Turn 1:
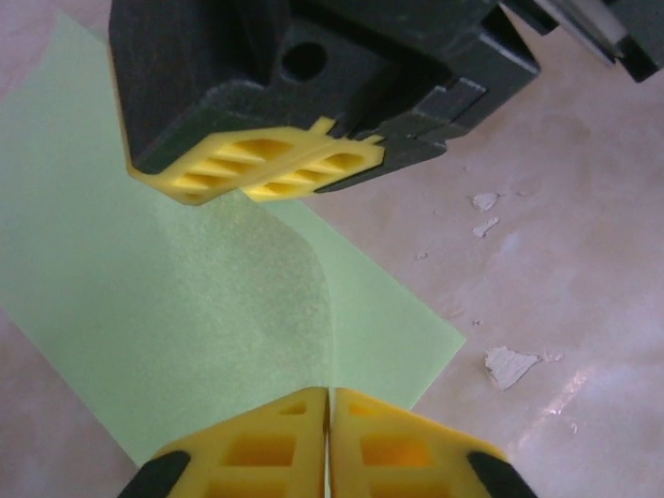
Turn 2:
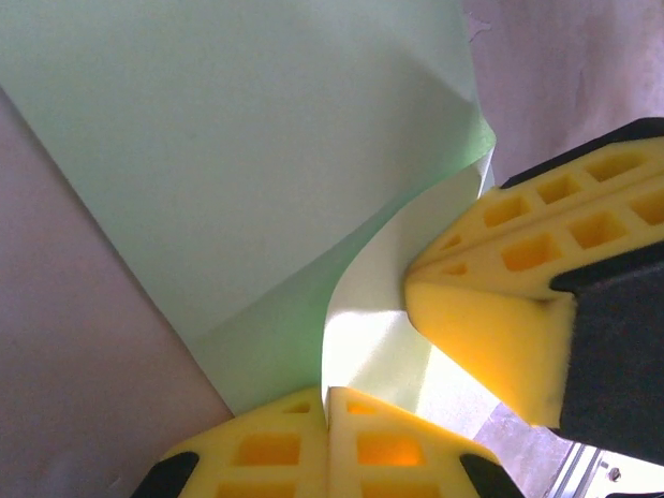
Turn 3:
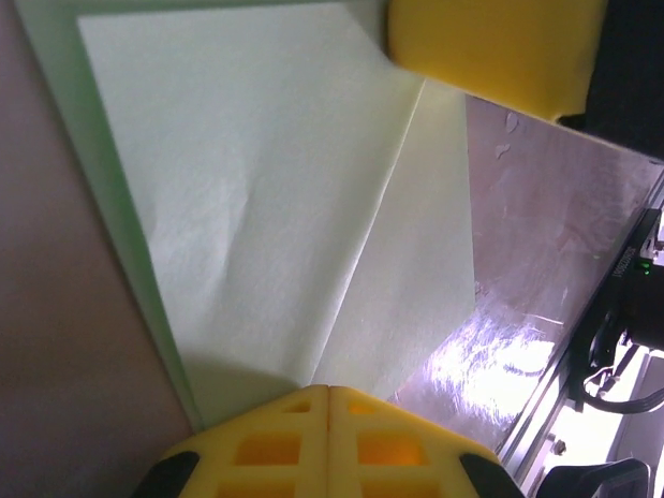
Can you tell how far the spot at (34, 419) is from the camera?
5.4 centimeters
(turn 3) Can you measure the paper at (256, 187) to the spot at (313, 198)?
1.4 centimeters
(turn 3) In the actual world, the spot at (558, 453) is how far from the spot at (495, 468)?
26.6 centimeters
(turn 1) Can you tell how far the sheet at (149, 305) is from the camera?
14.5 centimeters
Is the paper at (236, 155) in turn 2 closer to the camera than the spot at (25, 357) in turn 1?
yes
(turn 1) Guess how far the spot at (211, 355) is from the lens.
14.0 centimeters
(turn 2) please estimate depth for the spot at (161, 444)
7.1 centimeters
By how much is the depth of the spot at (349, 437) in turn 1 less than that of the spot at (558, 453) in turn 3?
20.5 centimeters
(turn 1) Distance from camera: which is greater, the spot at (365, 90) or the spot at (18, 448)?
the spot at (18, 448)
